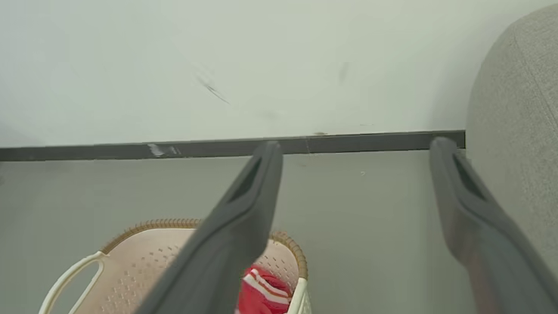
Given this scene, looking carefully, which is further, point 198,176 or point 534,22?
point 198,176

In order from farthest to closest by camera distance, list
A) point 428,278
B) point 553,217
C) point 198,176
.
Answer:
point 198,176
point 428,278
point 553,217

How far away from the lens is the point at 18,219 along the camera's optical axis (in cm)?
87.0

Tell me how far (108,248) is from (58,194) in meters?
0.461

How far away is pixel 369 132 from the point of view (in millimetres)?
691

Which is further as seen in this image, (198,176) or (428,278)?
(198,176)

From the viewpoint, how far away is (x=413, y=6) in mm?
500

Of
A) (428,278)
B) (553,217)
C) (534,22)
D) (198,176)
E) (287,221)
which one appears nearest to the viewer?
(553,217)

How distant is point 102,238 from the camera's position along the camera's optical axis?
76.1 cm

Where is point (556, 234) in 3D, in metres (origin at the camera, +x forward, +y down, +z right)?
(0.218, 0.051, 0.178)

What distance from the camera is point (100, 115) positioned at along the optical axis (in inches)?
33.36

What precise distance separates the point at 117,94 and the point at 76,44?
116 millimetres

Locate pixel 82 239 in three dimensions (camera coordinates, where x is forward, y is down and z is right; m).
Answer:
(0.775, 0.156, -0.369)

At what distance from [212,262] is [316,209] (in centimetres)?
60.2

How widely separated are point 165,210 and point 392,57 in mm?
513

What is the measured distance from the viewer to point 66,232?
2.625 feet

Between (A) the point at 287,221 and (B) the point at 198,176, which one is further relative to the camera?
(B) the point at 198,176

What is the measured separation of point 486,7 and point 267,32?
0.328 meters

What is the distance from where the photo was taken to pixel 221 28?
0.613 meters

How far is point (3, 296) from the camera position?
0.723m

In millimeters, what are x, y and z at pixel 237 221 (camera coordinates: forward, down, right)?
(82, 14, -8)

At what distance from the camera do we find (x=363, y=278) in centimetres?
55.1

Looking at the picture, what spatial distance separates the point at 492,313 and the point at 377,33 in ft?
1.773
